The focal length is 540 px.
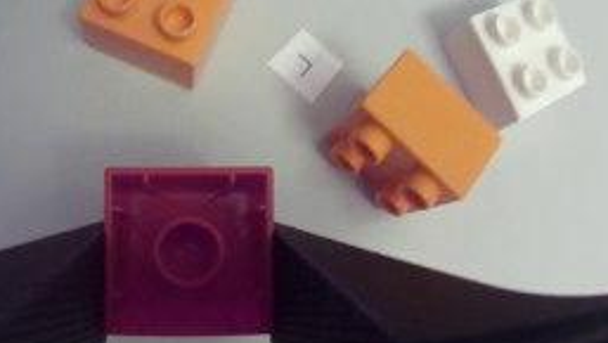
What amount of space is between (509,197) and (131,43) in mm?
115

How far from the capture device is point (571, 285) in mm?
154

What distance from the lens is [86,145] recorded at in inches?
5.09

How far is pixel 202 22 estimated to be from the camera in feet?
0.399

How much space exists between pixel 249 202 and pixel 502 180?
0.087 m

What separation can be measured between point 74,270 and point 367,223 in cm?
8.7

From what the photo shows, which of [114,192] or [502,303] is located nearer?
[502,303]

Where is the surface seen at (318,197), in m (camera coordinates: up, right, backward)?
(-0.007, 0.004, -0.140)

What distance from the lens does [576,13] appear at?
0.571 ft

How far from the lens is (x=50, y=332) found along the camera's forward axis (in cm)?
6.0

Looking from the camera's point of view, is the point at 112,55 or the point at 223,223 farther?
the point at 112,55

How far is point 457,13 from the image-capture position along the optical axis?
161mm

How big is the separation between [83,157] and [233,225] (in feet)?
0.170

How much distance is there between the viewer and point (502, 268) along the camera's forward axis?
0.490 feet

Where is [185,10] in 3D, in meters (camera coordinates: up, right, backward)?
(0.038, -0.027, -0.120)

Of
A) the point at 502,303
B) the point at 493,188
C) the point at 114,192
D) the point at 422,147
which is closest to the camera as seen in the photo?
the point at 502,303

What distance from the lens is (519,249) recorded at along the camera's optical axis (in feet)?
0.497
